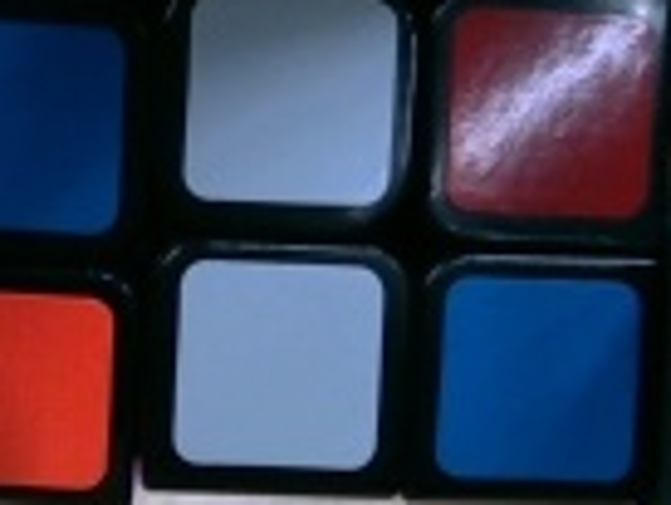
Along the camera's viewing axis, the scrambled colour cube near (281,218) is 8.7 centimetres out.
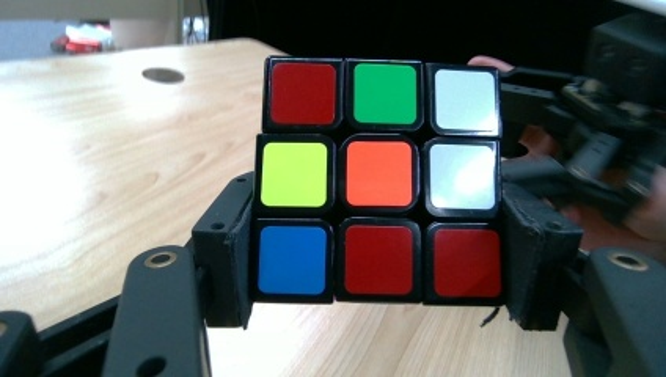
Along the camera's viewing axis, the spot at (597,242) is 20.3 centimetres out.
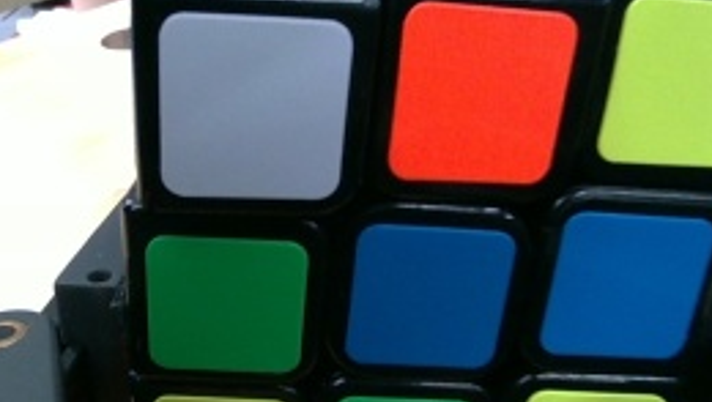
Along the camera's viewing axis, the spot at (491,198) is 6.7 centimetres out.
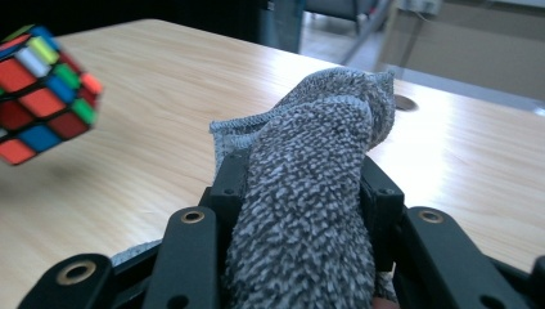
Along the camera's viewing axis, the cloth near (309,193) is 6.9 centimetres out.
